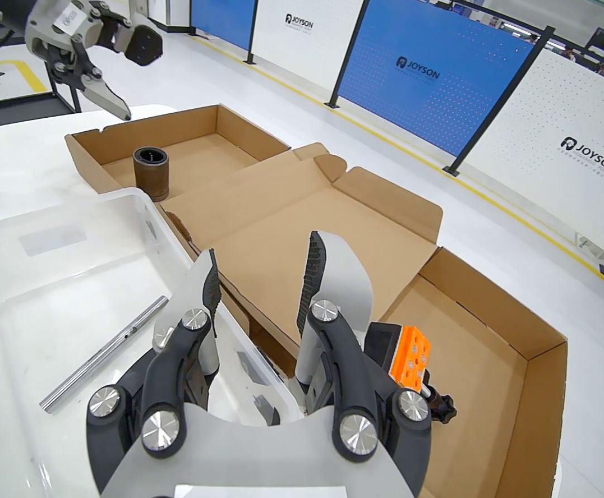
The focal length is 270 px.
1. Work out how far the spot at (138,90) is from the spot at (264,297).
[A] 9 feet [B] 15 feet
[A] 9 feet
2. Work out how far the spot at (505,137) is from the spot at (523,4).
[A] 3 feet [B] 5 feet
[B] 5 feet
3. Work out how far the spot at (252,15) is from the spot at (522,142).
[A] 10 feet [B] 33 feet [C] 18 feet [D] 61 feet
[A] 10 feet
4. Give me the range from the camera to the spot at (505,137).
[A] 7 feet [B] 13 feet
[A] 7 feet
